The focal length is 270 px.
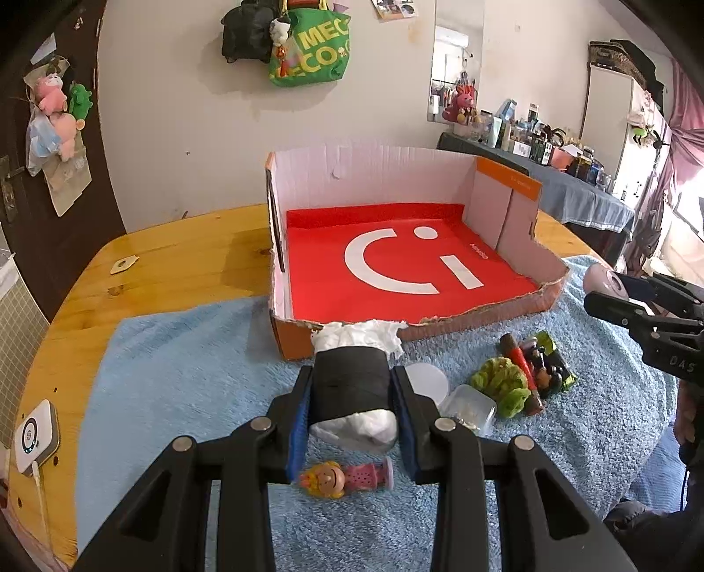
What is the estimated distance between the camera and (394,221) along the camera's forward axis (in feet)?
1.151

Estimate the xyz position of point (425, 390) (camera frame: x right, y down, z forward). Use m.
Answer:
(0.047, 0.055, 0.165)

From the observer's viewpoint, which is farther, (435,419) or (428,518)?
(428,518)

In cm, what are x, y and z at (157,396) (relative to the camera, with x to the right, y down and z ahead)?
(-14.9, 6.9, 15.8)

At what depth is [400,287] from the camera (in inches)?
9.83

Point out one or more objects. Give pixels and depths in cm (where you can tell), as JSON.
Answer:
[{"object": "cardboard box", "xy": [374, 175], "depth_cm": 30.9}, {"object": "small doll", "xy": [341, 474], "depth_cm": 12.2}, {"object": "round white lid", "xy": [424, 378], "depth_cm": 17.2}, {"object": "black-wrapped roll", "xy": [347, 396], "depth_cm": 9.6}, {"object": "green packet", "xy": [545, 340], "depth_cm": 19.4}, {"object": "clear plastic tub", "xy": [469, 406]}]

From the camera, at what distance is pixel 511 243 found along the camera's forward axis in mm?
285

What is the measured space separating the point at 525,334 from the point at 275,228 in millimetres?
246

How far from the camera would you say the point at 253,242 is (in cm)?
32.4

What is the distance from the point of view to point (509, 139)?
0.979 metres

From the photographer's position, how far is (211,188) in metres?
1.147

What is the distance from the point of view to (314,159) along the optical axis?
278 millimetres

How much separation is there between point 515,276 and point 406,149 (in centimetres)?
20.3

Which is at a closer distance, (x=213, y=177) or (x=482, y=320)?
(x=482, y=320)

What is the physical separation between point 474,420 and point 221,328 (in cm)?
20.5

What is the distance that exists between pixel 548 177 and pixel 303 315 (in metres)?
1.047

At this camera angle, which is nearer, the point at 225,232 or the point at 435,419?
the point at 435,419

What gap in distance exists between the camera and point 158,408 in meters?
0.151
